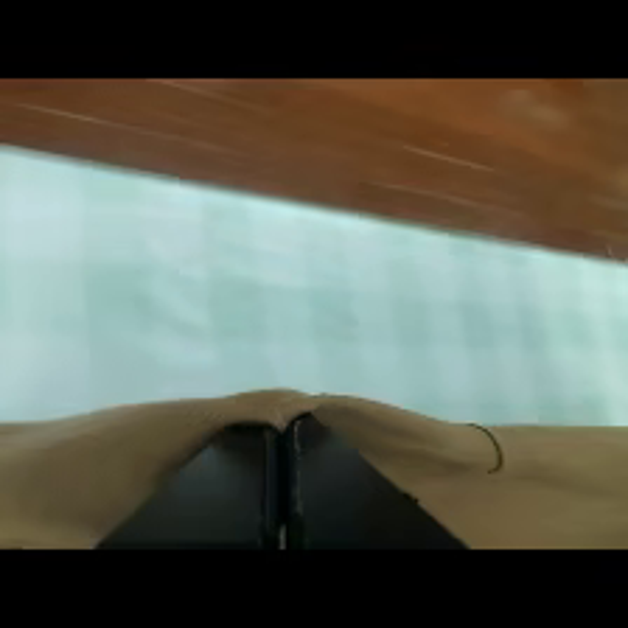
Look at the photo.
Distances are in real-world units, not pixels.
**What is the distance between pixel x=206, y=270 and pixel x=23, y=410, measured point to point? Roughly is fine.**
About 0.14 m.

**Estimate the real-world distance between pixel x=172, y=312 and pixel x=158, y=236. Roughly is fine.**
About 0.05 m.

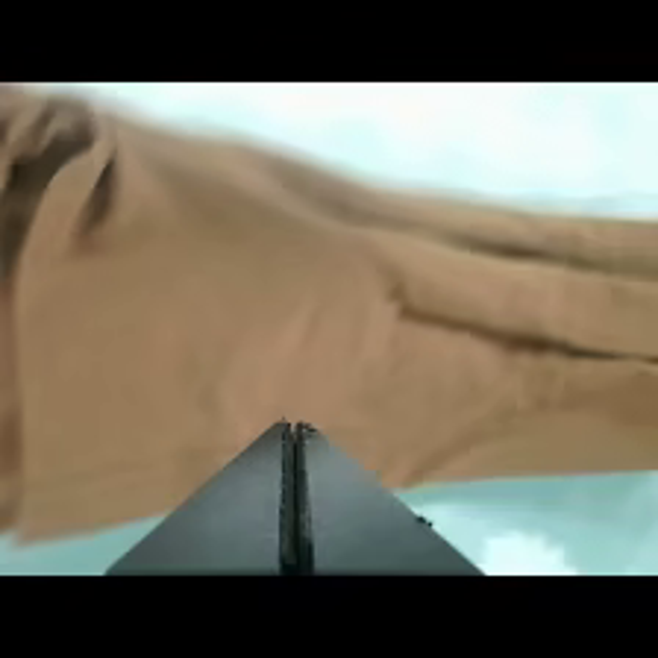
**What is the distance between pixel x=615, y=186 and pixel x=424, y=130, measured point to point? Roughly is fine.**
About 0.19 m.

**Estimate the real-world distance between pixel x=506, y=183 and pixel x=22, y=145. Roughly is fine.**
About 0.30 m.

